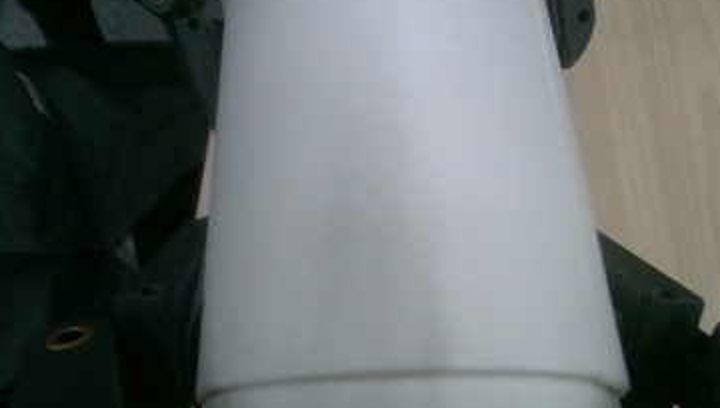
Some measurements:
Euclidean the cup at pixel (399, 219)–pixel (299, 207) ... 0.014 m
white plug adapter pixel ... not in the image
